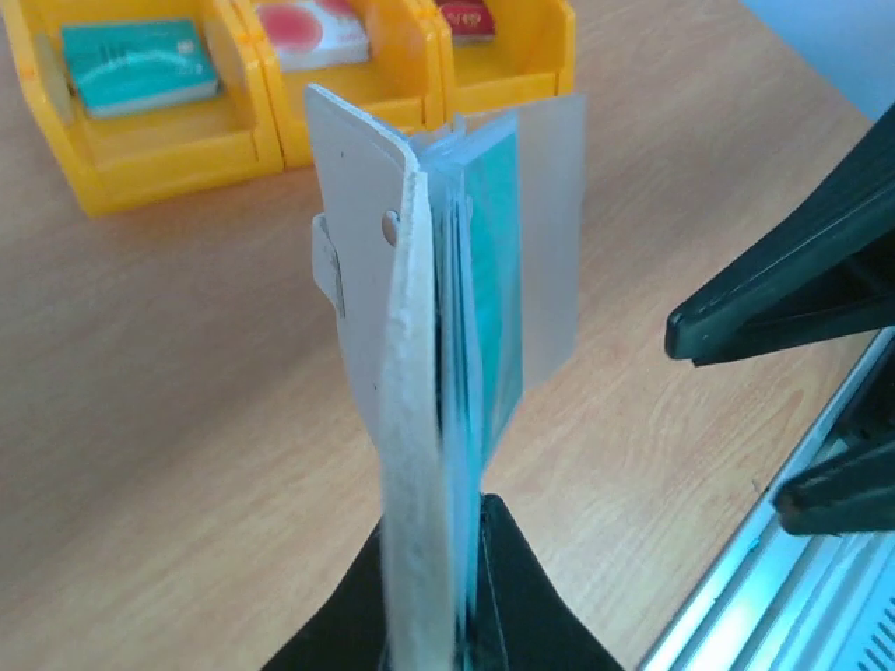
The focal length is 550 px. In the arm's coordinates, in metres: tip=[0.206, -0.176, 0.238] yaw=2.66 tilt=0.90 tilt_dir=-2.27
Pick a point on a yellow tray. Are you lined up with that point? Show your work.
Yellow tray: at (129, 161)
Where the gripper would land, going straight down: (337, 558)
Gap right in the picture ≈ -0.141 m
Gap up in the picture ≈ 0.208 m
Picture right, in the arm's axes = (cos(yaw), sin(yaw)) = (cos(2.66), sin(2.66)) = (-0.886, 0.463)
Picture up, in the arm's axes = (-sin(yaw), cos(yaw)) = (-0.463, -0.886)
Move = gap right × picture right + gap up × picture up = -0.141 × (-0.886, 0.463) + 0.208 × (-0.463, -0.886) = (0.029, -0.250) m
Target = tip + move = (0.206, -0.176) + (0.029, -0.250) = (0.235, -0.426) m
Length of the move = √(0.029² + (-0.250)²) = 0.252 m
Lined up (within 0.02 m)? 0.252 ≥ 0.02, so no
